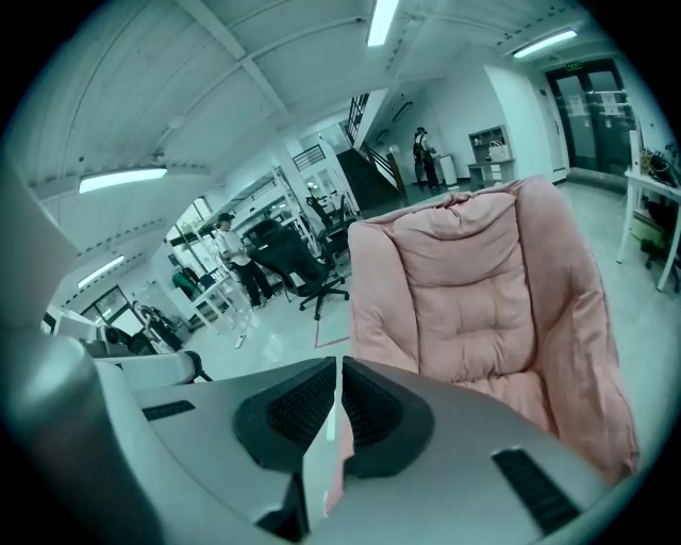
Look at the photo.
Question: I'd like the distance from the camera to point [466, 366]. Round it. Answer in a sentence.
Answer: The depth of point [466, 366] is 35 cm.

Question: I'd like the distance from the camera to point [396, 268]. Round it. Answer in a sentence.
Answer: The depth of point [396, 268] is 42 cm.

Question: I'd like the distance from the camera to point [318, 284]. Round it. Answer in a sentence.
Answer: The depth of point [318, 284] is 150 cm.

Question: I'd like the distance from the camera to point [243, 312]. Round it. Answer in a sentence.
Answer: The depth of point [243, 312] is 271 cm.

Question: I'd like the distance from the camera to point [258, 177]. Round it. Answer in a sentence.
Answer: The depth of point [258, 177] is 220 cm.

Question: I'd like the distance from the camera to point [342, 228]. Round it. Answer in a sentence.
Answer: The depth of point [342, 228] is 190 cm.

